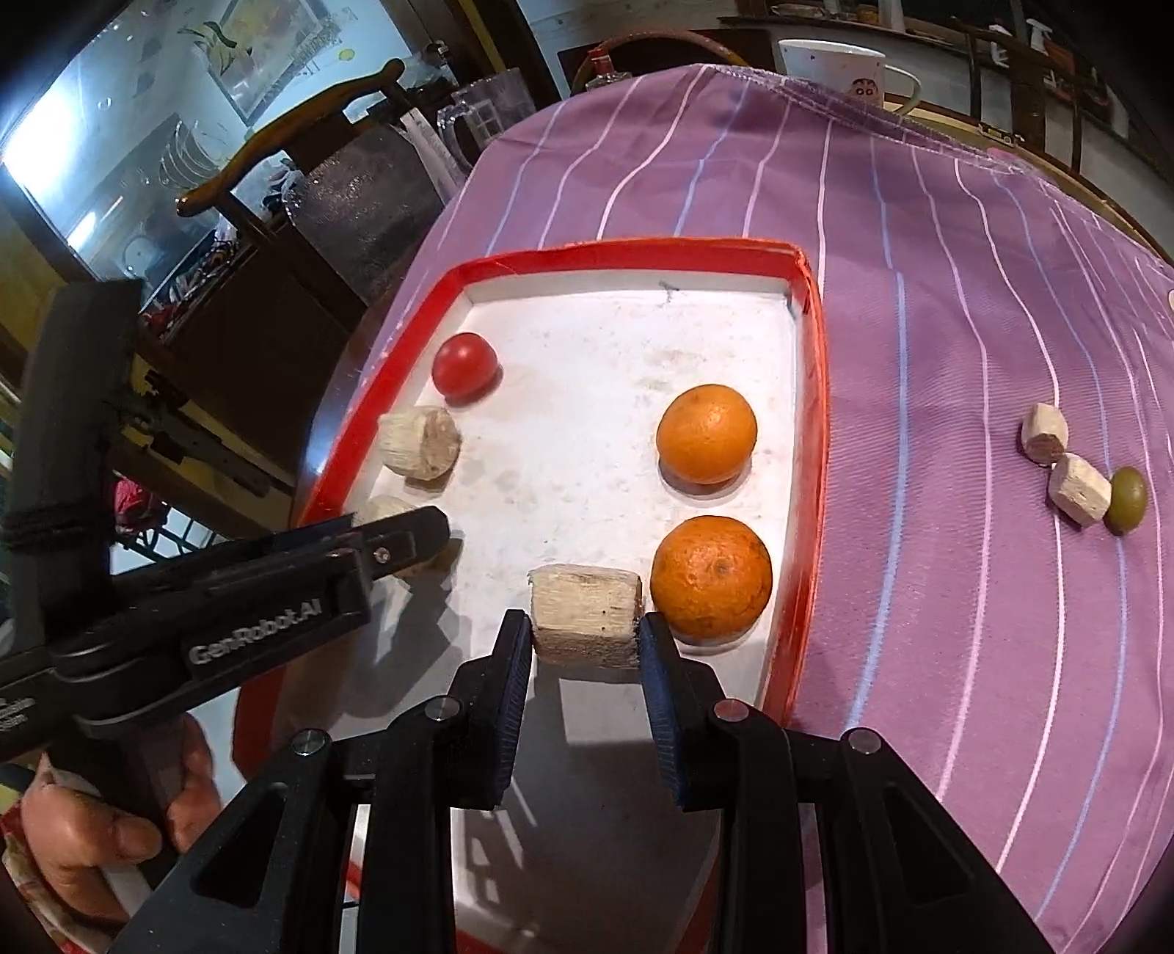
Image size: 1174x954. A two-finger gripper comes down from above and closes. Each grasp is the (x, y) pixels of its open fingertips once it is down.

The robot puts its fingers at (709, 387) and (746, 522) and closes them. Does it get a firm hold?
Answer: Yes

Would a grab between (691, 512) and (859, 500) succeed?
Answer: No

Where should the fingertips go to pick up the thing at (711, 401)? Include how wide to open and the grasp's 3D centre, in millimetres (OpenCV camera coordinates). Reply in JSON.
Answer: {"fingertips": [[698, 373], [726, 552]], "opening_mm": 76, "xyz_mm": [47, -19, 153]}

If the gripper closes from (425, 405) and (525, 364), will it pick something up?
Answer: Yes

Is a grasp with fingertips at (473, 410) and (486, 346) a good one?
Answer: Yes

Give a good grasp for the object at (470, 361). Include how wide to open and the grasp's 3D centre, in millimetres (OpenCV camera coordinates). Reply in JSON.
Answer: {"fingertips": [[423, 390], [530, 365]], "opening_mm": 63, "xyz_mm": [-53, -63, 213]}

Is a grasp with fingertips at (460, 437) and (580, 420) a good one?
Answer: No

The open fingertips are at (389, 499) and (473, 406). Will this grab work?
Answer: Yes

